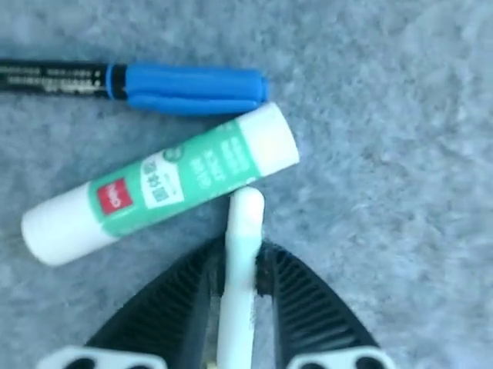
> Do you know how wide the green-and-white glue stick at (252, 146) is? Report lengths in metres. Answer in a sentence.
The width across the green-and-white glue stick at (252, 146) works out to 0.018 metres.
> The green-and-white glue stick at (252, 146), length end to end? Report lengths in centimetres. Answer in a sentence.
The actual length of the green-and-white glue stick at (252, 146) is close to 8.1 centimetres.
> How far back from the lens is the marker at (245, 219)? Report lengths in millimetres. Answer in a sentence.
The z-distance from the camera to the marker at (245, 219) is 112 millimetres.
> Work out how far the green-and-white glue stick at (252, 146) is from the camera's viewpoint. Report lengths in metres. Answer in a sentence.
The green-and-white glue stick at (252, 146) has a depth from the camera of 0.097 metres.
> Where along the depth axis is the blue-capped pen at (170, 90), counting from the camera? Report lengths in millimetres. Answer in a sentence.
Seen from the camera, the blue-capped pen at (170, 90) lies at a depth of 99 millimetres.
